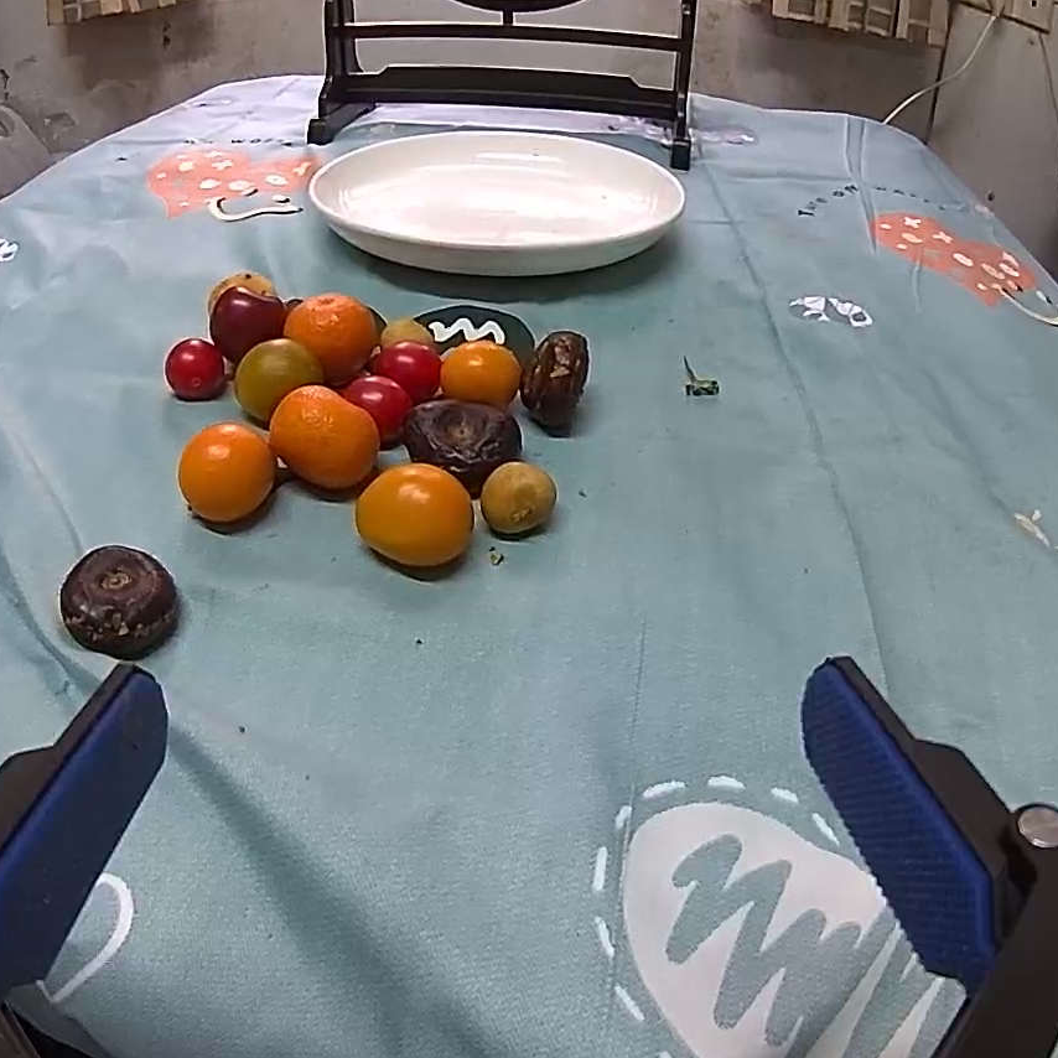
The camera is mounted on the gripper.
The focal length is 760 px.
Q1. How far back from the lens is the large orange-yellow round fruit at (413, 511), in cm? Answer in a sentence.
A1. Along the camera's viewing axis, the large orange-yellow round fruit at (413, 511) is 26.0 centimeters out.

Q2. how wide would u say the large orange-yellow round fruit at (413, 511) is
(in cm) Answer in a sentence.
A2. In reality, the large orange-yellow round fruit at (413, 511) is 4.2 centimeters wide.

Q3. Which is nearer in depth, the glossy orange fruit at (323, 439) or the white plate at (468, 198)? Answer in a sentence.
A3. Between the glossy orange fruit at (323, 439) and the white plate at (468, 198), the one more in the foreground is the glossy orange fruit.

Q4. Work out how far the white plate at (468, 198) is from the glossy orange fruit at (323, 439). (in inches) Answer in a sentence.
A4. Measured point to point, the white plate at (468, 198) and the glossy orange fruit at (323, 439) are 12.6 inches apart.

